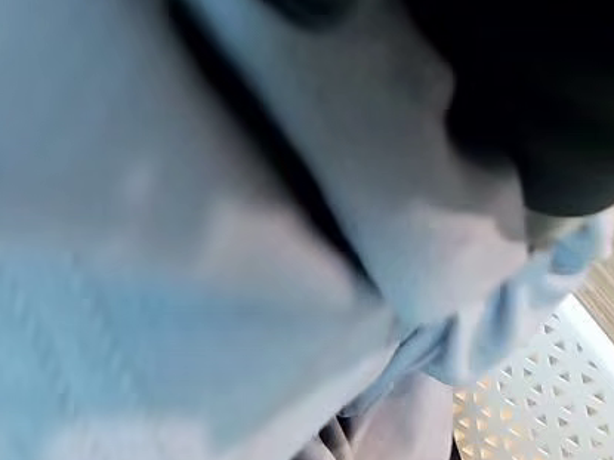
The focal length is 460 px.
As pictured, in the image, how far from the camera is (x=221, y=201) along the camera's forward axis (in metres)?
0.060

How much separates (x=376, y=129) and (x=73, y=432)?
5.5 cm

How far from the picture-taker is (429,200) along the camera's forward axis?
0.063m

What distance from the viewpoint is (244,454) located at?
74 millimetres

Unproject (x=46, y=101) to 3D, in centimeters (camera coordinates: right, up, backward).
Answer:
(-3.1, 1.6, -6.1)

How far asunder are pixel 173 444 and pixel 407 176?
4.9 centimetres

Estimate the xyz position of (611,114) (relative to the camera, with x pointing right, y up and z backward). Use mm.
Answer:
(40, 15, -56)

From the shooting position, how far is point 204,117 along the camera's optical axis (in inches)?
2.30

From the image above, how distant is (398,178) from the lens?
6.2 centimetres

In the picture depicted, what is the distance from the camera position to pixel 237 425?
0.071m

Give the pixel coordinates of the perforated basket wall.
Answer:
[551, 419]

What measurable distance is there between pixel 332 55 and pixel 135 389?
0.050m

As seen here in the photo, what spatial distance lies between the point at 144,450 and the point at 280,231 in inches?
1.39

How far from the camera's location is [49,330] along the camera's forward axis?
64 mm

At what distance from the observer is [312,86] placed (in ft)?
0.187
